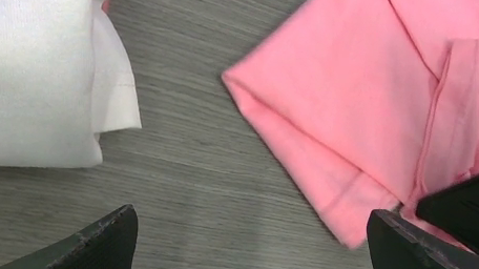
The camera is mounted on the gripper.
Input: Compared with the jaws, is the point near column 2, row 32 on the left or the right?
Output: left
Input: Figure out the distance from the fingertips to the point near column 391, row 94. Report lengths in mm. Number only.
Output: 181
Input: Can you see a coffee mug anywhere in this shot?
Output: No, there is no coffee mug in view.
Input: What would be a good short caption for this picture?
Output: A gripper reaches over a grey wood-grain surface with folded cloth on it.
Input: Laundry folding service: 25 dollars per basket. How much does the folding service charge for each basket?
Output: 25 dollars
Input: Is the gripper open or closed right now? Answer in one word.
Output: Open
